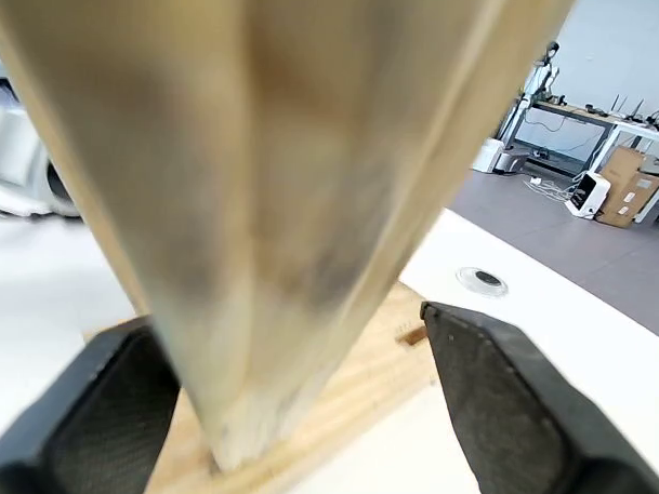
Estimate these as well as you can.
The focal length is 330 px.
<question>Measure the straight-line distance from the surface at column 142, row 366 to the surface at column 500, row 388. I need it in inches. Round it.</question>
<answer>Approximately 3 in</answer>
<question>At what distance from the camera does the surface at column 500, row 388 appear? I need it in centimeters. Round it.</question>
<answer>Approximately 6 cm</answer>
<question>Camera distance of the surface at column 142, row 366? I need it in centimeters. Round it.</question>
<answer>Approximately 7 cm</answer>
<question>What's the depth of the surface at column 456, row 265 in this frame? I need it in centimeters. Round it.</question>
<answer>Approximately 43 cm</answer>
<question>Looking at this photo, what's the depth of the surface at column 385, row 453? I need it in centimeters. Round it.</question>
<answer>Approximately 19 cm</answer>
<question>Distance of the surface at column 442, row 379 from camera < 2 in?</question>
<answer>No</answer>
